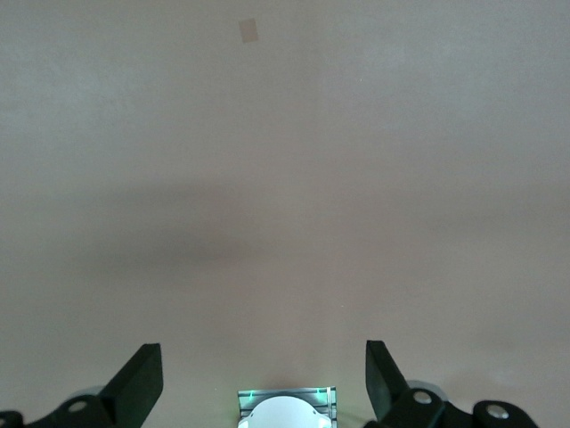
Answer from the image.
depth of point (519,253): 0.59 meters.
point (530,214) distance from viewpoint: 0.57 meters.
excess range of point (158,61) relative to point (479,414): 0.40 meters.
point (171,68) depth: 0.50 meters.
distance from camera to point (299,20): 0.48 meters.
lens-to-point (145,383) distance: 0.13 meters.
